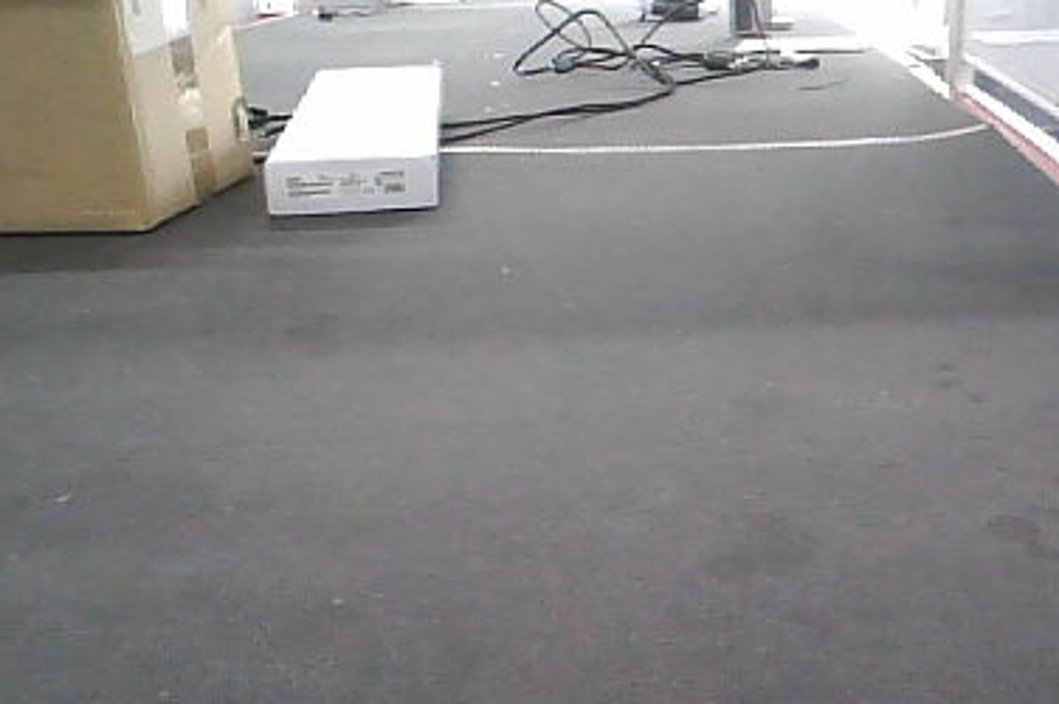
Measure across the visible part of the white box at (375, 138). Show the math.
True size: about 14.3 cm
Endpoints: (278, 143), (438, 136)
Size in pixels = sqrt((438 - 278)^2 + (143 - 136)^2) = 160 px
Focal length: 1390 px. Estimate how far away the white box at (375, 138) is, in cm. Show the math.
Distance from the camera = focal length * true size / size in pixels = 1390 * 14.3 / 160 = 124.2 cm
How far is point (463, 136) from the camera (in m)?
1.562
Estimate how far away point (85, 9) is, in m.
1.093
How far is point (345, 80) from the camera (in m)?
1.629
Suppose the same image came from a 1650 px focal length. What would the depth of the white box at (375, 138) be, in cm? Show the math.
Distance from the camera = focal length * true size / size in pixels = 1650 * 14.3 / 160 = 147.5 cm
